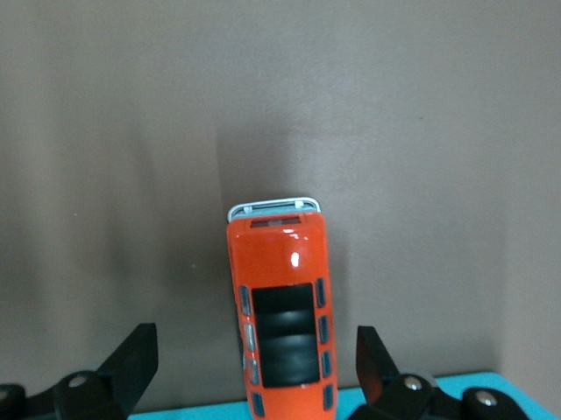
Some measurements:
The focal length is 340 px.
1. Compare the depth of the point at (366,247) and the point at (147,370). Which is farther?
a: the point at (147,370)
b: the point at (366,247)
b
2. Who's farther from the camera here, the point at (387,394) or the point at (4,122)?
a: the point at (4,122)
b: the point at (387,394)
a
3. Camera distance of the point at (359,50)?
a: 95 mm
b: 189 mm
b
